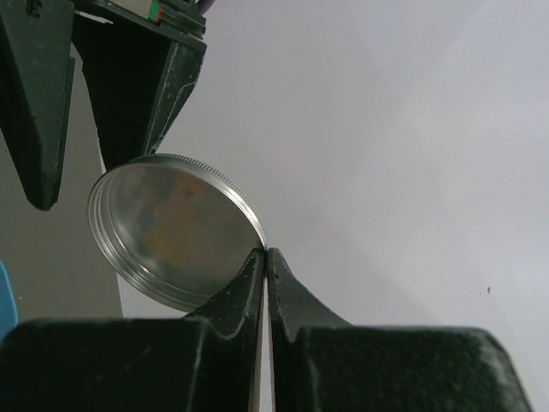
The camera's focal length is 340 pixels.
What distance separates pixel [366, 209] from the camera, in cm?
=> 61.1 cm.
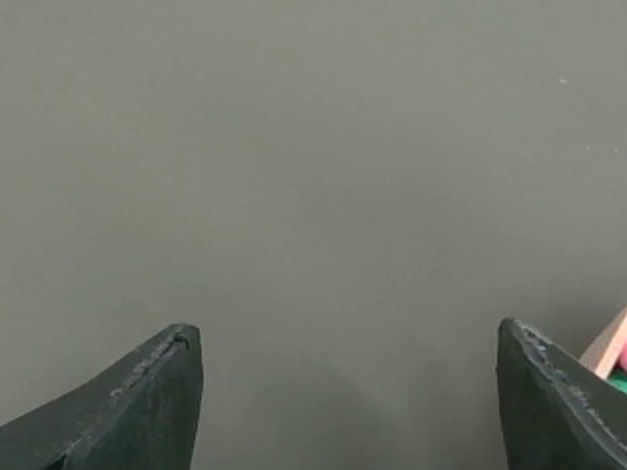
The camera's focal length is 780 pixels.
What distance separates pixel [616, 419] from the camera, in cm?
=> 9.3 cm.
